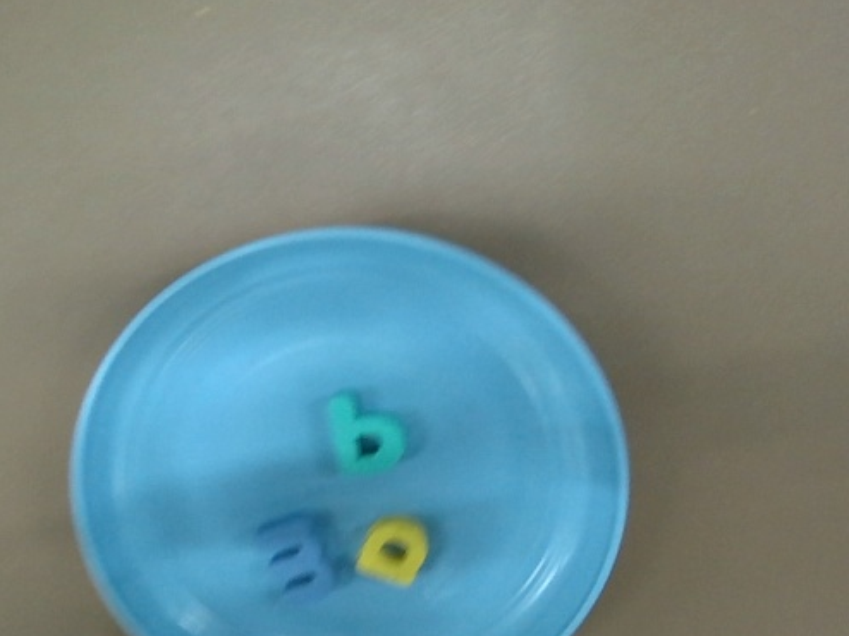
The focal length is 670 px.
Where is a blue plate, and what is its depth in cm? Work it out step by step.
Pixel: (208, 339)
Edges: (71, 481), (628, 481)
Apparent size = 628 − 71 = 557 px
True size ≈ 19.5 cm
Depth = focal length × true size / apparent size = 670 × 19.5 / 557 = 23.5 cm
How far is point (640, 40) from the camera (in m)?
0.208
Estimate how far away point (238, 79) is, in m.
0.216
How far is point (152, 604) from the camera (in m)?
0.259
